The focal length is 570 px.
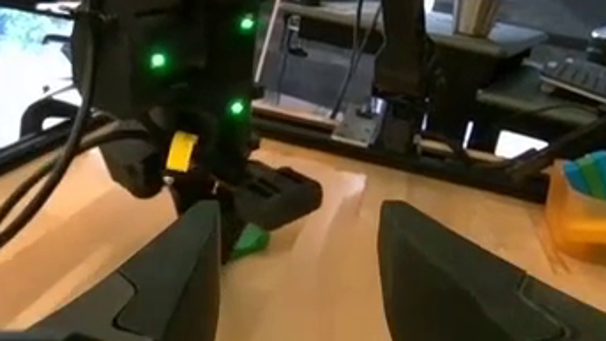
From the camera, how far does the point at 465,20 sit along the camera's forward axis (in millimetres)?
1170

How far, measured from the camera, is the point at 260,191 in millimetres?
380

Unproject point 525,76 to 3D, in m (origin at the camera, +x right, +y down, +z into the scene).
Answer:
(0.469, -0.202, 1.274)

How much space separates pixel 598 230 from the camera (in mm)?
606

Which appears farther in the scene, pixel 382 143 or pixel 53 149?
pixel 382 143

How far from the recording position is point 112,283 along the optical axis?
0.230 ft

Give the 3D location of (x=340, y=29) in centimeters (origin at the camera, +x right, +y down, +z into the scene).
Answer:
(7.3, -29.1, 117.6)

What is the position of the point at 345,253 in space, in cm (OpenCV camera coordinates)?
(3.6, 7.3, 52.6)

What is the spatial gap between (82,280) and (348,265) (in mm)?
223

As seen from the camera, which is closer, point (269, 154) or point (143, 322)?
point (143, 322)

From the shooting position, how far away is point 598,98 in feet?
3.705

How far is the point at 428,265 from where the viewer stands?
84mm

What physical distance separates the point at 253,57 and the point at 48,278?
0.216 metres

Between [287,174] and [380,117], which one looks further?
[380,117]

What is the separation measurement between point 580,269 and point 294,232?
0.279 meters

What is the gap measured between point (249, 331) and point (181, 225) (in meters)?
0.322

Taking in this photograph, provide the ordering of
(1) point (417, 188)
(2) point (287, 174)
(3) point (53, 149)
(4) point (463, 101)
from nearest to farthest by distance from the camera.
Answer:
(2) point (287, 174), (3) point (53, 149), (1) point (417, 188), (4) point (463, 101)

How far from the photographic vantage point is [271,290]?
447 millimetres

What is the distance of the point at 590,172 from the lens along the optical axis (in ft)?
2.086

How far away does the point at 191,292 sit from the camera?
7.3cm

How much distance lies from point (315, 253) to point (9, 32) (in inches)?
132.00

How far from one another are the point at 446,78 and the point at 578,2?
2.696 metres

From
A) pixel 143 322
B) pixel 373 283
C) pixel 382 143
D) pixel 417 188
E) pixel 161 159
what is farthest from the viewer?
pixel 382 143
